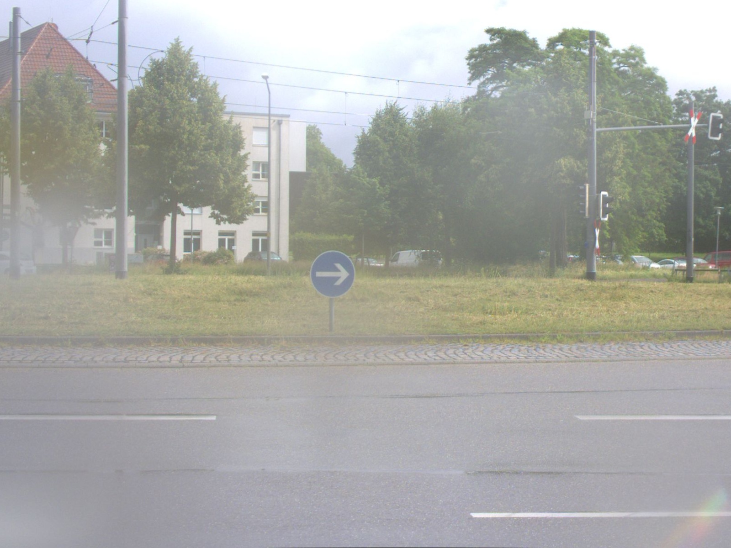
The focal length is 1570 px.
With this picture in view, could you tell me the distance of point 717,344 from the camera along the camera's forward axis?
2024cm

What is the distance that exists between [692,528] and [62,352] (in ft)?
34.0

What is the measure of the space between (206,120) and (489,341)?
201 ft

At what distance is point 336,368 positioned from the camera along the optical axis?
17023mm

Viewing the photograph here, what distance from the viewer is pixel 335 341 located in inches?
766

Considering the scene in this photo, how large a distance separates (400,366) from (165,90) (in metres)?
64.5

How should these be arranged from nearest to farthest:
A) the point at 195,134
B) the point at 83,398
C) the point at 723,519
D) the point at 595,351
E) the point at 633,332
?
the point at 723,519 < the point at 83,398 < the point at 595,351 < the point at 633,332 < the point at 195,134

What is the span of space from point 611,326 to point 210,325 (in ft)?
17.6

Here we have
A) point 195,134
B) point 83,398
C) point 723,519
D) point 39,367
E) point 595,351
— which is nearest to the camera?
point 723,519

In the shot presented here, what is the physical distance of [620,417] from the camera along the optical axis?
12.8 metres

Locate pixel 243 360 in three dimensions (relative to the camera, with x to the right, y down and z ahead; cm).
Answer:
(-133, 94, 1709)

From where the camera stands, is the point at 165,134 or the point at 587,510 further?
the point at 165,134

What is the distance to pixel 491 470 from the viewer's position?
33.0 feet

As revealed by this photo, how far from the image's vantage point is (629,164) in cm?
7561

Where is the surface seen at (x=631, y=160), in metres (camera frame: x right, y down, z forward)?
(12.87, -5.50, 75.70)

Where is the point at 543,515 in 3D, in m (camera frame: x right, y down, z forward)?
(0.97, 1.32, 8.57)

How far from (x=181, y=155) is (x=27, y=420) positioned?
68177 mm

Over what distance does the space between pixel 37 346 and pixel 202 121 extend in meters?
61.6

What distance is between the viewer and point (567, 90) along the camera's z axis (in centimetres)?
7777

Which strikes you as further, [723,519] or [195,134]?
[195,134]

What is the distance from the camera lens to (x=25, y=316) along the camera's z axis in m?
21.1

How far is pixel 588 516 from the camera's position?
8.55 m
